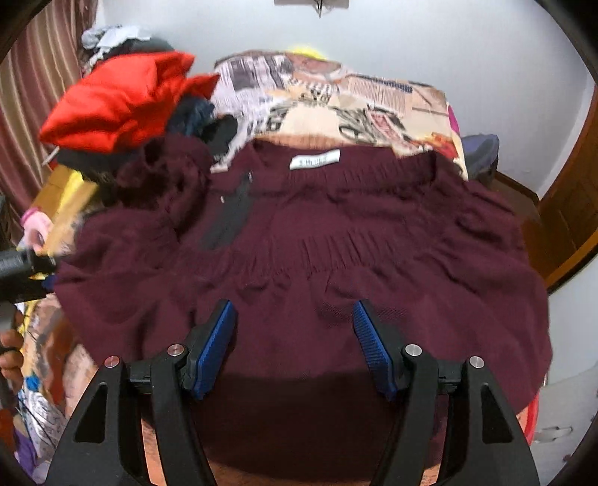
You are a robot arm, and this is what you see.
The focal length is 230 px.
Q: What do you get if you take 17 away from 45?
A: Taking 17 away from 45 leaves 28.
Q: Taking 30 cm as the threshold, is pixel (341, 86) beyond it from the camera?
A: Yes.
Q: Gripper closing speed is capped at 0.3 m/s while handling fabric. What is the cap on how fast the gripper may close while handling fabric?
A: The gripper's closing speed is capped at 0.3 m/s.
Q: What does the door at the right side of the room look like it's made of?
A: It looks like it's made of brown wood.
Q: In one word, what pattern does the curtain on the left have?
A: Stripes
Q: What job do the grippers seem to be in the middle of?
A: They seem to be handling a maroon garment, perhaps to fold it or lay it out.
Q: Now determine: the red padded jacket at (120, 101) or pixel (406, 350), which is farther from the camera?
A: red padded jacket at (120, 101)
